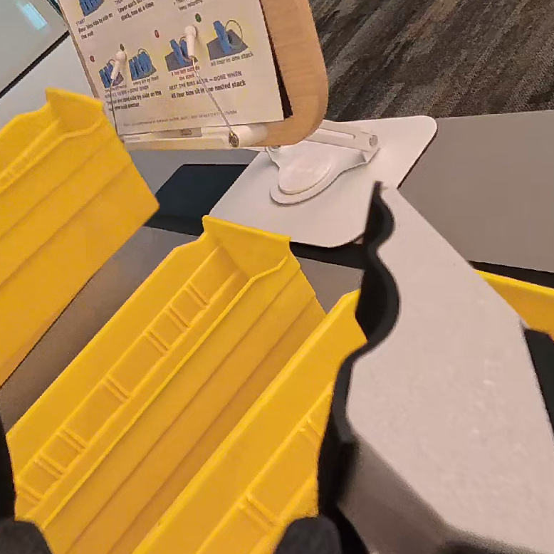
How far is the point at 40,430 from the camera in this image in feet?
1.287

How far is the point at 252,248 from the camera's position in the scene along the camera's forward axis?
0.413 metres

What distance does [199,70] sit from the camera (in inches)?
16.93

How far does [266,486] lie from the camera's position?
0.961ft

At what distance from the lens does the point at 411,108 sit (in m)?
2.004

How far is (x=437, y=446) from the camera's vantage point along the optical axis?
7.6 cm

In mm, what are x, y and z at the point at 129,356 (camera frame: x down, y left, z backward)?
(57, 113, -419)

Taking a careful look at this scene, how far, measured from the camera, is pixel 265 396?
0.287 meters

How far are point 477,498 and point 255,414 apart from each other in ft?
0.716

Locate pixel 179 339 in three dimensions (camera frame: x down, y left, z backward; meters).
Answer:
(0.046, 0.080, -0.440)

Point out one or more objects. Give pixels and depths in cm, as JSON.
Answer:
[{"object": "dark mat", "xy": [198, 186], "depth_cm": 73.5}, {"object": "raised yellow bin", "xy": [50, 201], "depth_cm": 37.2}]

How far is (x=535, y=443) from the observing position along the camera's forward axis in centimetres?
7.9
